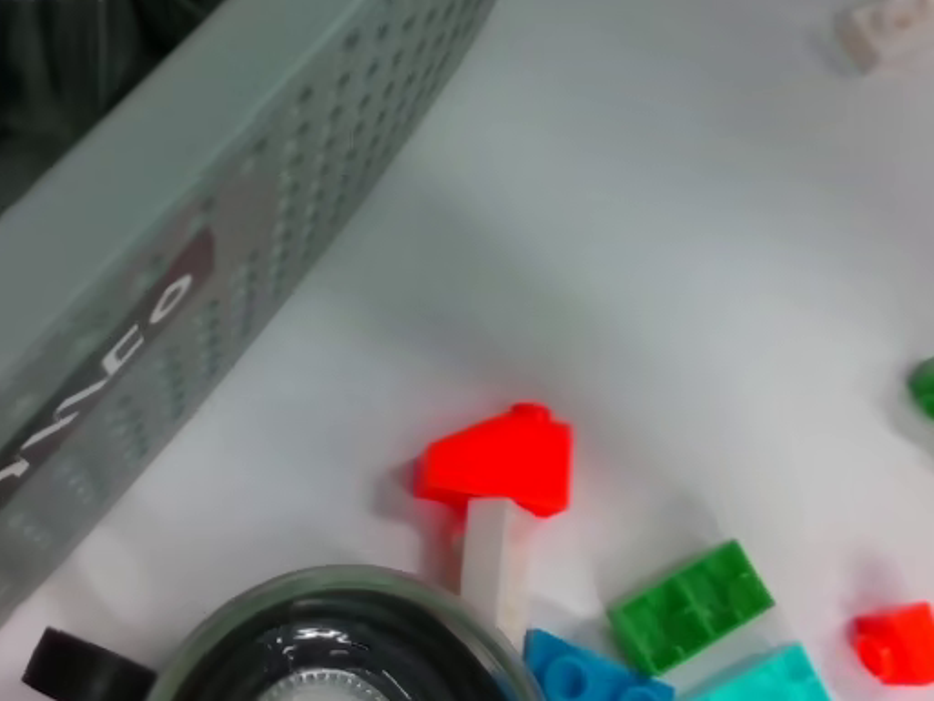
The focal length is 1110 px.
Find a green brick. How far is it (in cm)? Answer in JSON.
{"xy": [669, 623], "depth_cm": 24.0}
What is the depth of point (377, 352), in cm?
26.2
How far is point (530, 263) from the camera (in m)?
0.27
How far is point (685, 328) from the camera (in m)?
0.27
